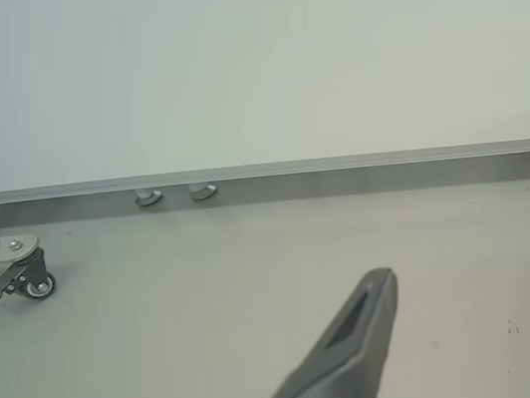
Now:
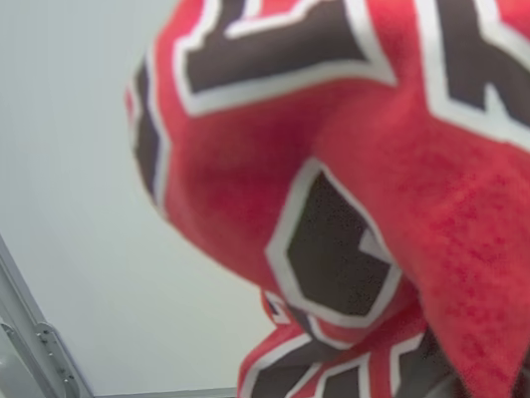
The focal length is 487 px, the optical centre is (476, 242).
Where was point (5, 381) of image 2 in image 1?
out of view
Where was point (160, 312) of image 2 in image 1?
out of view
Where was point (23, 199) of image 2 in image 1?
out of view
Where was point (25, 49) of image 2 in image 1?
out of view
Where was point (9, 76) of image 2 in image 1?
out of view
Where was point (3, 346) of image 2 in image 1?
out of view
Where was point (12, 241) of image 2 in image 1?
out of view
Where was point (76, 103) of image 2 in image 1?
out of view
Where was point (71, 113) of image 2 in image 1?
out of view
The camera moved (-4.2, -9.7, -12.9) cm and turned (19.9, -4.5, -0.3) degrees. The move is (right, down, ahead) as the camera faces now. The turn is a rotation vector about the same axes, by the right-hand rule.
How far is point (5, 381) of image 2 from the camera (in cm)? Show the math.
In image 1: out of view, so can't triangulate
Estimated depth ≈ 64.1 cm
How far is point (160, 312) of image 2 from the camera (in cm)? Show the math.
In image 1: out of view, so can't triangulate
Estimated depth ≈ 73.8 cm
